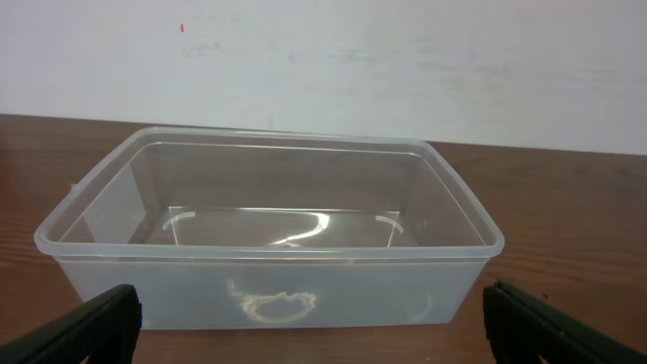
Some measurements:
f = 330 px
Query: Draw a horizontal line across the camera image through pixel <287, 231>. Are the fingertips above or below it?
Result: below
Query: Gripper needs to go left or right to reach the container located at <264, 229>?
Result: left
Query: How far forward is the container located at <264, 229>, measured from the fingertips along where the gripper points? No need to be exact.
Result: 24 cm
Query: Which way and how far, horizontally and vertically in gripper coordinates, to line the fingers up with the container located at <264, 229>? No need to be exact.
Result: 7 cm left and 14 cm down
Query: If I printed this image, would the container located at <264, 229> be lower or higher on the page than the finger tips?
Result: higher
